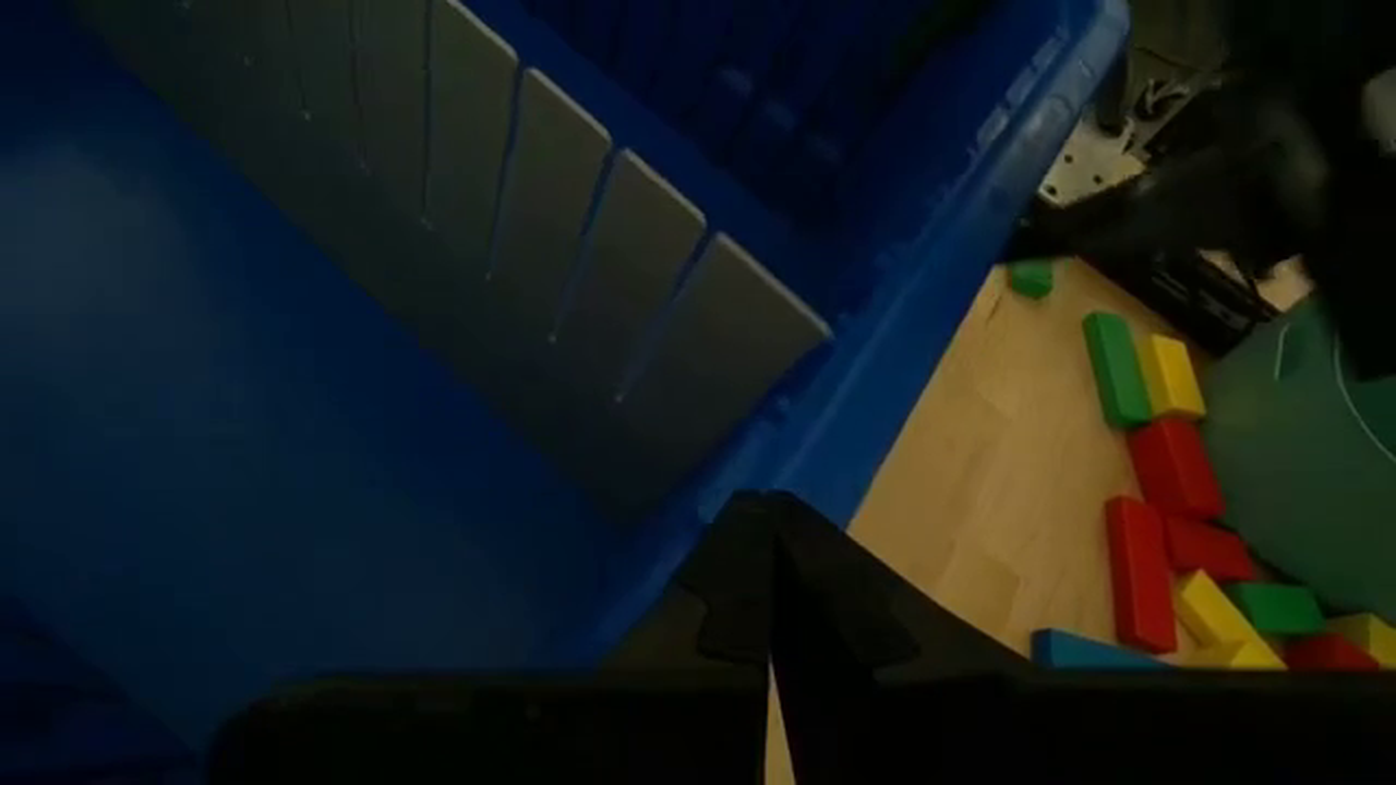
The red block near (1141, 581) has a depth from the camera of 41.4cm.
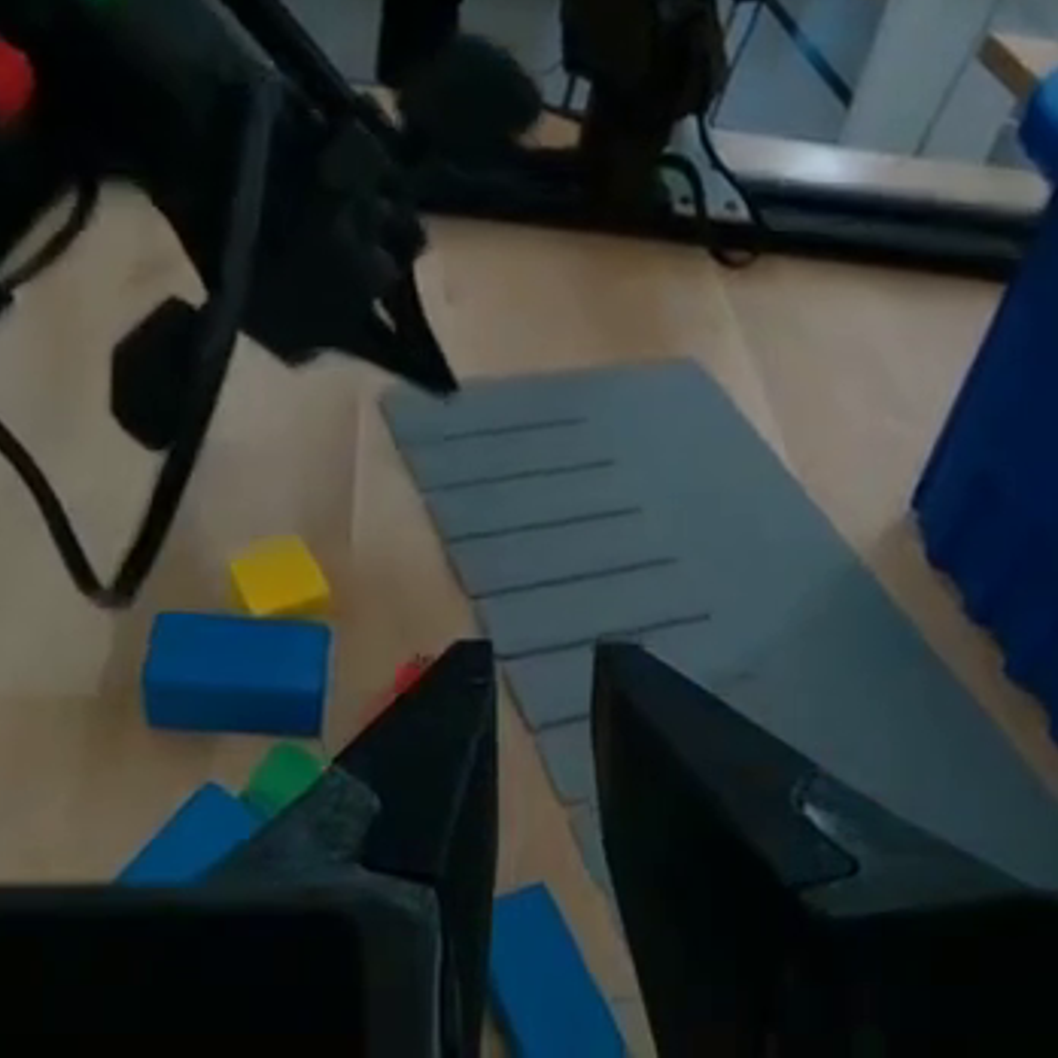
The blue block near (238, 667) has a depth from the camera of 33.0cm.
